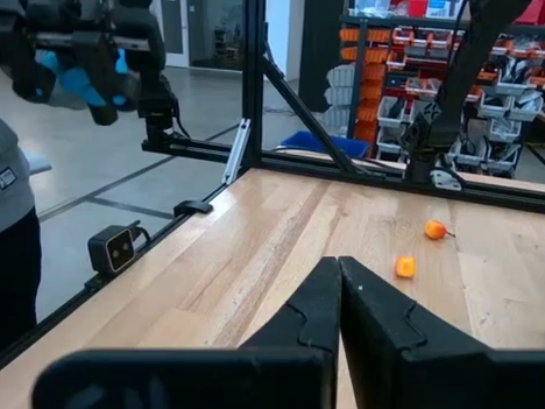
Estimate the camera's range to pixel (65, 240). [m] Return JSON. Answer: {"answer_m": 2.10}
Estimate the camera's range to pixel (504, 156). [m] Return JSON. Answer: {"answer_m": 2.17}
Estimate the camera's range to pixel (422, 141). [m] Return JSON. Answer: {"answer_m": 0.70}
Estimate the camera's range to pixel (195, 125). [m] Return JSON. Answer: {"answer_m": 3.65}
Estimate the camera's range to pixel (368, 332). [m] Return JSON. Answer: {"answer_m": 0.07}
